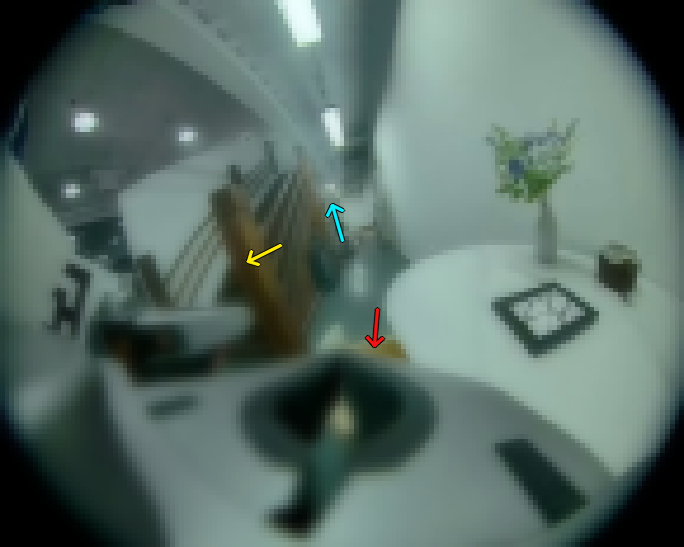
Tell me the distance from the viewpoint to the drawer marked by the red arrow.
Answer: roughly 0.40 m
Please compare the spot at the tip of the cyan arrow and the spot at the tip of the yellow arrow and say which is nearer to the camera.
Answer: the spot at the tip of the yellow arrow
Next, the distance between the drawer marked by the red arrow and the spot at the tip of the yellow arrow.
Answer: roughly 0.74 m
